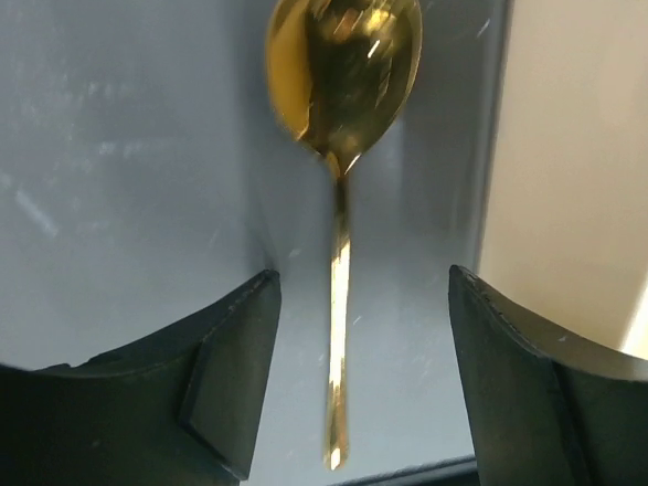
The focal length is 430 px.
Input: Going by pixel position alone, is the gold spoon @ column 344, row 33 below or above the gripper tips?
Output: above
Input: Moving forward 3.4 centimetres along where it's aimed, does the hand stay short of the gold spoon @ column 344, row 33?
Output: no
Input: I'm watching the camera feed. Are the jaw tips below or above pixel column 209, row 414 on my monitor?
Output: above
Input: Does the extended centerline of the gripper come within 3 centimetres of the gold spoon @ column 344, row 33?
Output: no
